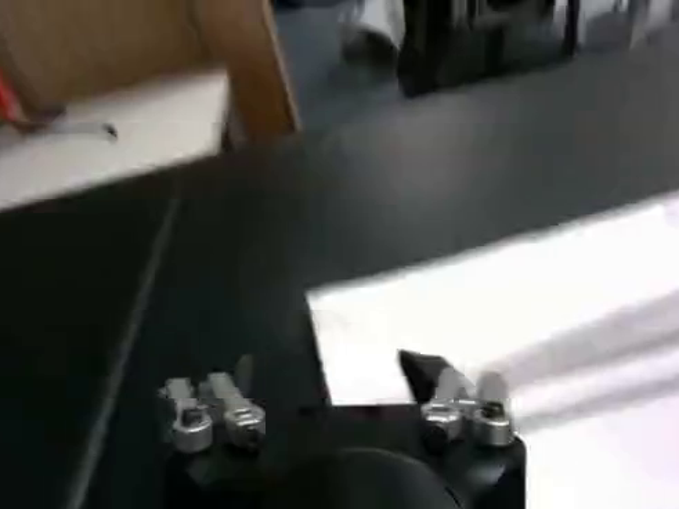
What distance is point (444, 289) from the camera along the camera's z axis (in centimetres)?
35.7

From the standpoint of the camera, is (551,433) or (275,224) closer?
(551,433)

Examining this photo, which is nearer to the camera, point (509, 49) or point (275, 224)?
point (275, 224)

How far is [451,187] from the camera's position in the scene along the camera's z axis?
477 millimetres

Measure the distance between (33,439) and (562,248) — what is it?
16.73 inches

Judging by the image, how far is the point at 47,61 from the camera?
1.220 m

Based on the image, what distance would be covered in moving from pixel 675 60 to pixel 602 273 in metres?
0.419

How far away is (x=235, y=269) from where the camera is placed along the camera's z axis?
1.446 ft

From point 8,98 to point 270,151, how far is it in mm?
910

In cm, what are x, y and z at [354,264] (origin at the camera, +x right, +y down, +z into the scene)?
(1.3, 0.9, 41.2)

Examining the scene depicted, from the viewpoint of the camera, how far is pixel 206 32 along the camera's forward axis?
1254 millimetres

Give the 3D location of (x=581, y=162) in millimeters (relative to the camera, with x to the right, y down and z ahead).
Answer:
(237, -90, 465)

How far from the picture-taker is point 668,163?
43.4 cm

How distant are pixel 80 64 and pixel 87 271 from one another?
3.460 ft

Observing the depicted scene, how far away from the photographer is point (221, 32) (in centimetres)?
116.2

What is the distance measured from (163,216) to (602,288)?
0.462 m

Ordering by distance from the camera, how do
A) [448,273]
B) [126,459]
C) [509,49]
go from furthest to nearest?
[509,49], [448,273], [126,459]

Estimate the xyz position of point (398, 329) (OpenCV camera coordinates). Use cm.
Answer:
(4.2, 5.4, 33.4)

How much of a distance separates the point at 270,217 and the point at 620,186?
1.103 feet

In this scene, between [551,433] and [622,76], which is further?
[622,76]

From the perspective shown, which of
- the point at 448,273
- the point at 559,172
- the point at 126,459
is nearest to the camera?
the point at 126,459

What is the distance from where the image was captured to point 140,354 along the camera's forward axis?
372 mm

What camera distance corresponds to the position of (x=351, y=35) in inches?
148.99
